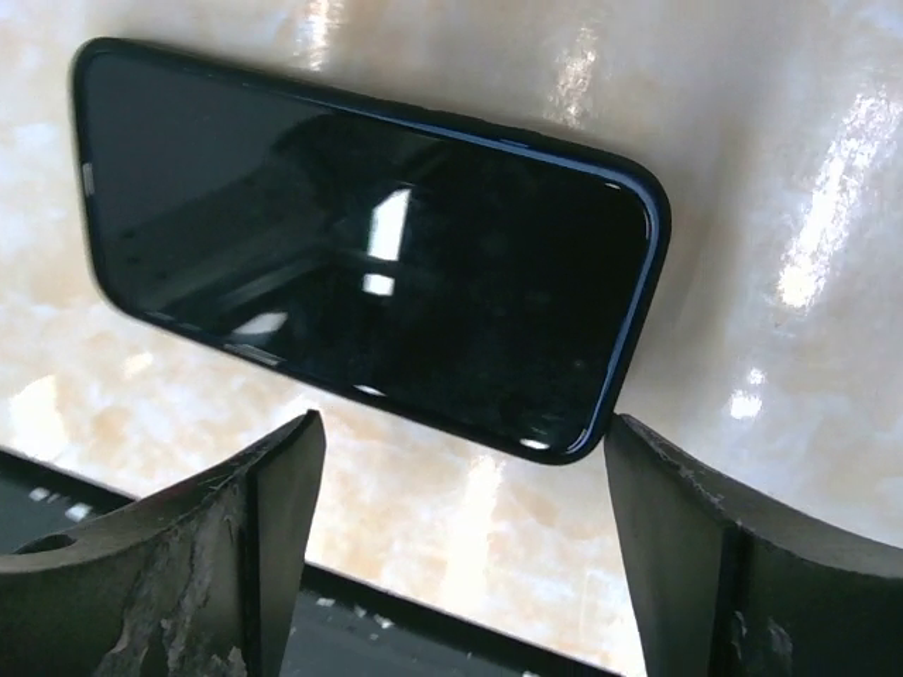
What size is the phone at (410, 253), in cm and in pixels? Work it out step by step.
True size: about 15.3 cm
Endpoints: (77, 142), (639, 329)
Apparent size = sqrt((639 - 77)^2 + (329 - 142)^2) = 592 px
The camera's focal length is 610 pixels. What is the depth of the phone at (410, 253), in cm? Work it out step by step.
Distance from the camera = focal length * true size / apparent size = 610 * 15.3 / 592 = 15.8 cm
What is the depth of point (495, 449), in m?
0.17
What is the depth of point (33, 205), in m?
0.18
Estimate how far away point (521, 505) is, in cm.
18.4
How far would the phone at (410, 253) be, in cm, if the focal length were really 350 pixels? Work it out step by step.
Distance from the camera = focal length * true size / apparent size = 350 * 15.3 / 592 = 9.0 cm
